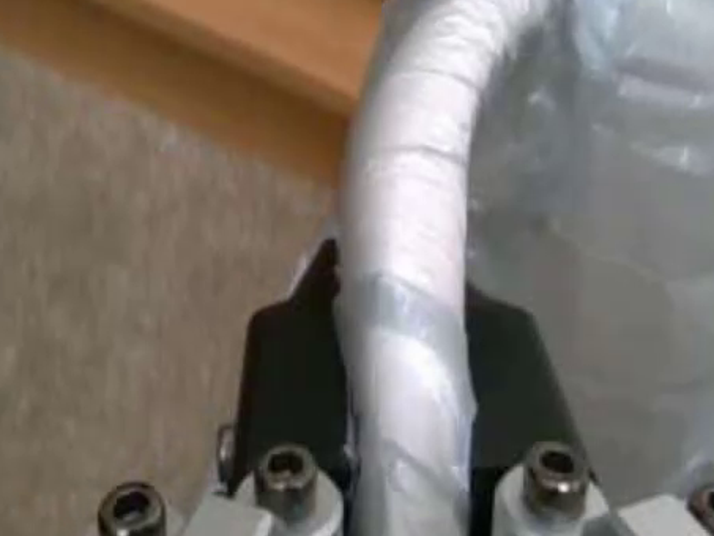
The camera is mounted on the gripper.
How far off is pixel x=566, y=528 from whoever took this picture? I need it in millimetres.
92
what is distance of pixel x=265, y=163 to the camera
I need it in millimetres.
465
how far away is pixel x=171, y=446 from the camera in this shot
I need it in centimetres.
35.9
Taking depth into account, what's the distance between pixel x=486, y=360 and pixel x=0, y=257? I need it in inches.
12.3
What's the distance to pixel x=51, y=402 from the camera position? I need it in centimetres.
34.2
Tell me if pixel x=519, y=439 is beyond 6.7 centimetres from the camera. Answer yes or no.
Yes
